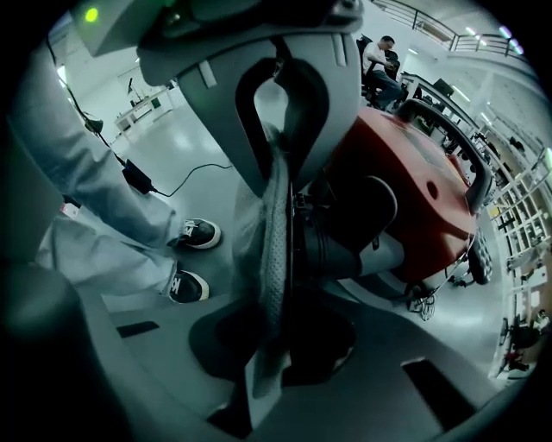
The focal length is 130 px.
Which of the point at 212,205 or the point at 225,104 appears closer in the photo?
the point at 225,104

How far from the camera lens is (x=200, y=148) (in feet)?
2.23

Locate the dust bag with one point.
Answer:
[274, 234]

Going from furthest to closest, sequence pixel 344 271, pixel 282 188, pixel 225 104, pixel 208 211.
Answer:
pixel 208 211 > pixel 344 271 > pixel 282 188 > pixel 225 104

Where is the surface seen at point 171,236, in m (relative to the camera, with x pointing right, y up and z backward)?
(-0.357, -0.050, -0.372)

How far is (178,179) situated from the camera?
59.5cm

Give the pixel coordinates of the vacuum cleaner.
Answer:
(414,186)

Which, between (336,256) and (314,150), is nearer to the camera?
(314,150)

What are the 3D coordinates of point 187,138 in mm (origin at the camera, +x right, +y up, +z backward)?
(-635, 598, -733)

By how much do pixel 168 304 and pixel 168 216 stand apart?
0.35 meters

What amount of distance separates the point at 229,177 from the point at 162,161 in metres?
0.58

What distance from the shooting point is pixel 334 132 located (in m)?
0.06

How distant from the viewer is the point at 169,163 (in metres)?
0.65

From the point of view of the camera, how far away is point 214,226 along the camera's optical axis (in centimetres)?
45.7

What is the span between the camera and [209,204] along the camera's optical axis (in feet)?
1.74

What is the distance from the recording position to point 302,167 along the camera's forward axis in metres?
0.07

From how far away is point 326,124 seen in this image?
0.05 meters

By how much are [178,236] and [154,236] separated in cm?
7.9

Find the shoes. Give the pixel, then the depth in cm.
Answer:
[197, 234], 42.4 cm

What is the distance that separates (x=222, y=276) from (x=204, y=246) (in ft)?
0.41
